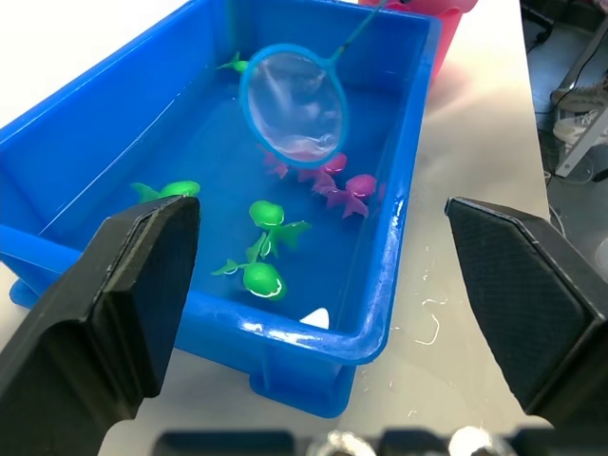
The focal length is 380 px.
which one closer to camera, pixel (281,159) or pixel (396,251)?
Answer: Pixel (396,251)
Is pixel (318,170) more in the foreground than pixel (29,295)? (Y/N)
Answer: N
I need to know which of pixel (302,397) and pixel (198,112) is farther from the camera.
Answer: Pixel (198,112)
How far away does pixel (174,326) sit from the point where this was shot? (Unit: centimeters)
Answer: 7.7 cm
